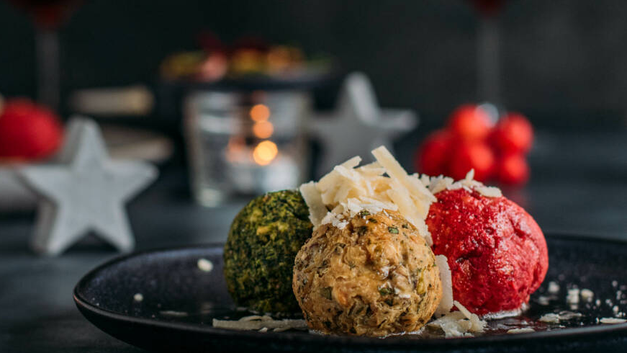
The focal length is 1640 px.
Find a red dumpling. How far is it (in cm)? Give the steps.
Pixel: (487, 249)
Opposite edges: (443, 190), (527, 300)
Size in pixels = √((527 - 443)² + (300 - 190)²) = 138 px
Real size ≈ 5.9 cm
Depth = focal length · real size / size in pixels = 1640 · 5.9 / 138 = 70.1 cm
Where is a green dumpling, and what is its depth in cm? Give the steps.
Pixel: (265, 251)
Opposite edges: (255, 310), (281, 190)
Size in pixels = √((281 - 255)² + (310 - 190)²) = 123 px
Real size ≈ 5.2 cm
Depth = focal length · real size / size in pixels = 1640 · 5.2 / 123 = 69.3 cm
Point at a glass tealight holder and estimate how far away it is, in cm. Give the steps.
Pixel: (245, 143)
Opposite edges: (189, 159), (306, 124)
Size in pixels = √((306 - 189)² + (159 - 124)²) = 122 px
Real size ≈ 7.8 cm
Depth = focal length · real size / size in pixels = 1640 · 7.8 / 122 = 104.9 cm
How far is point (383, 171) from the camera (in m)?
0.698
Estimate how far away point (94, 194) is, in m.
0.923
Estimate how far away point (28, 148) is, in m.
1.110
